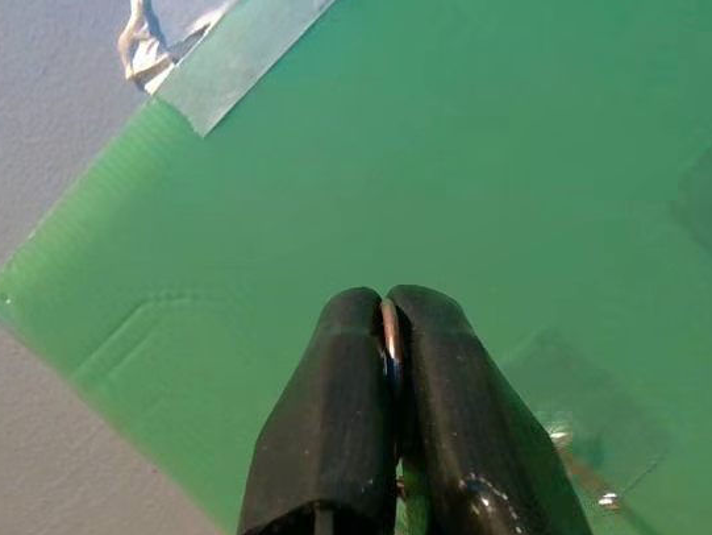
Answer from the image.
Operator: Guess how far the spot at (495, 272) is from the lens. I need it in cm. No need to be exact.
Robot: 17 cm.
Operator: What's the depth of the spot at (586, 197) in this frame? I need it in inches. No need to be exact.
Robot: 6 in.
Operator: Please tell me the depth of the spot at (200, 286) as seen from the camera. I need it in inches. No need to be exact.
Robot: 7 in.
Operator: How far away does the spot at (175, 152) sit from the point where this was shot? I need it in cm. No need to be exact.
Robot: 17 cm.
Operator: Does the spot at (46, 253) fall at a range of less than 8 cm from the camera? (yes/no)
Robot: No.
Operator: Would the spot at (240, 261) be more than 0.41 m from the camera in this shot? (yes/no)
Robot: No.
